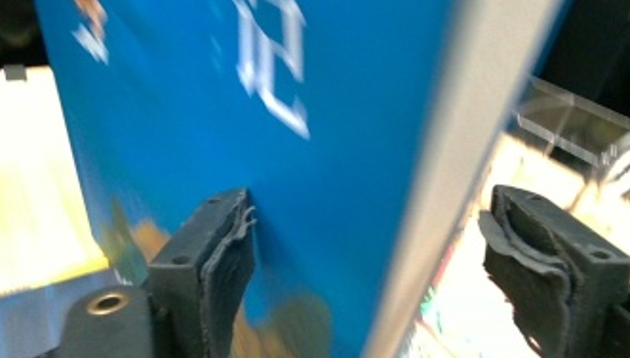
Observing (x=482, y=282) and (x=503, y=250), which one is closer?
(x=503, y=250)

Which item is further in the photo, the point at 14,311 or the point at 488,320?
the point at 488,320

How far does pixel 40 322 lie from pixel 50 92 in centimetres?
32.9

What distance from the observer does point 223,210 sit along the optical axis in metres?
0.084

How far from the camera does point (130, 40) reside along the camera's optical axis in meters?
0.132

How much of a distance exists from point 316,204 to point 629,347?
61 millimetres

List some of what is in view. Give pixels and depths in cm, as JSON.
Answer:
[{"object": "blue cover", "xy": [313, 99], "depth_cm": 8.3}]

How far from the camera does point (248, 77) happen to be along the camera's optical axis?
0.098 meters

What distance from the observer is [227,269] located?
0.077m

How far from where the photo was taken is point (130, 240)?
0.225 metres

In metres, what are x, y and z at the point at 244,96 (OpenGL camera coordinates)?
(-0.017, 0.020, -0.102)

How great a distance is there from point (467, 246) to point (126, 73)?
0.307 metres

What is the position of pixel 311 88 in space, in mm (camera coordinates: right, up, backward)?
(-1, 18, -83)

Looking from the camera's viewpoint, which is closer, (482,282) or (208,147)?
(208,147)

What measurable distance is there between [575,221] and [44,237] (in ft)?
1.132

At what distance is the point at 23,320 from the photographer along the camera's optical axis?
25.6 centimetres

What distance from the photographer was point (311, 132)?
0.284 ft

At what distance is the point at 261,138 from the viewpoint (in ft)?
0.332
